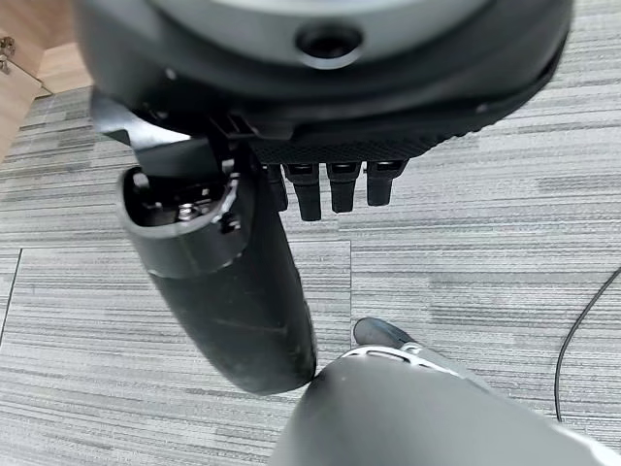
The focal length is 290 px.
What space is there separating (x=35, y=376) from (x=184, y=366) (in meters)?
0.41

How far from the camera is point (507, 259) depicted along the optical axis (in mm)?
510

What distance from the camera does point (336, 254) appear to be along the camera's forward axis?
575 mm

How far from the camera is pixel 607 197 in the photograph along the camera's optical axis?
0.49 meters

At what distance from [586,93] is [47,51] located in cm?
133.2

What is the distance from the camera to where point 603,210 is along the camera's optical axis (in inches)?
19.41

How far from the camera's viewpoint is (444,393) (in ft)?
0.39

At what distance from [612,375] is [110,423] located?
0.92m

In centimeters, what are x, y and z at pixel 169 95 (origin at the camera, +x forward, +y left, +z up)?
(4.7, 2.3, 2.4)

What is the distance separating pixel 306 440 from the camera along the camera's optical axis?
0.337 feet

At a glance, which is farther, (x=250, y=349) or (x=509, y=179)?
(x=509, y=179)

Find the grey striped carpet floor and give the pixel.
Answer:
(465, 263)

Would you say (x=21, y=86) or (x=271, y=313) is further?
(x=21, y=86)

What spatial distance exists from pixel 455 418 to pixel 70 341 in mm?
857

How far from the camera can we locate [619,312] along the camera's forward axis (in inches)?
18.08

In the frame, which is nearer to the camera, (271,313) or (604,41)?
(271,313)

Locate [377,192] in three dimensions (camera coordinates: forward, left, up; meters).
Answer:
(0.141, -0.032, 0.025)

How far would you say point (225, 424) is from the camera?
1.823 feet
